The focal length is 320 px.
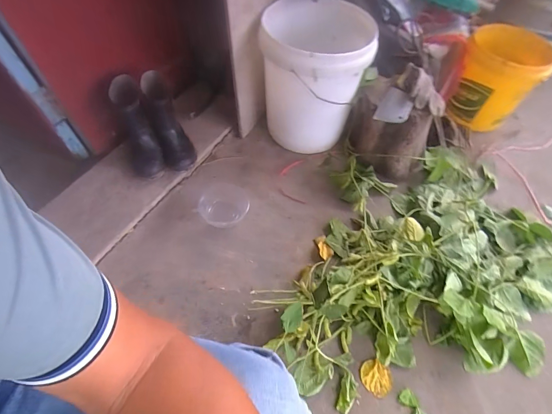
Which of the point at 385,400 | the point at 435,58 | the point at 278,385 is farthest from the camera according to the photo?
the point at 435,58

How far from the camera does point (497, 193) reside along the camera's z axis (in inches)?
39.81

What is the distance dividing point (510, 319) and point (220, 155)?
3.044ft

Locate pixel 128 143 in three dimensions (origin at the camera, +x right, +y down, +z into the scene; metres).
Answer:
(-0.428, -0.185, 0.947)

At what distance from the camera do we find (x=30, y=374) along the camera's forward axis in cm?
18.4

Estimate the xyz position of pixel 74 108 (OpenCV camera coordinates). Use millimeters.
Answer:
(-562, -275, 916)

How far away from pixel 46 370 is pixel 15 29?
844 mm

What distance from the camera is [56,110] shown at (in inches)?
35.24

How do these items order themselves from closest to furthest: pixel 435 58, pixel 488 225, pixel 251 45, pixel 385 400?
pixel 385 400
pixel 251 45
pixel 488 225
pixel 435 58

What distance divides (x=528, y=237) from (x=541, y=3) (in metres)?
0.812

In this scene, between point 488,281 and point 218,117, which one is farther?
point 218,117

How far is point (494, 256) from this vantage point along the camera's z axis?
2.804 ft

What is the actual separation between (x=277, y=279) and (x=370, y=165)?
1.562 feet

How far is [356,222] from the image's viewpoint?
3.071 ft

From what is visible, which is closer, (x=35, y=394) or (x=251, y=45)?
(x=35, y=394)

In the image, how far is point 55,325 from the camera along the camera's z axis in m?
0.179

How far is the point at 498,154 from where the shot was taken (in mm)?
1102

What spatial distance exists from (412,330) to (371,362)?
120 millimetres

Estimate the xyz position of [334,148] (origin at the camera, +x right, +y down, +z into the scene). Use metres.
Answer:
(0.215, -0.214, 1.173)

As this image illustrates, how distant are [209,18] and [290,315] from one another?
27.89 inches

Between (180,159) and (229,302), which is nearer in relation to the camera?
(229,302)

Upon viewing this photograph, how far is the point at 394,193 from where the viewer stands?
0.991 metres

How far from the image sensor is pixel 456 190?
3.326 ft
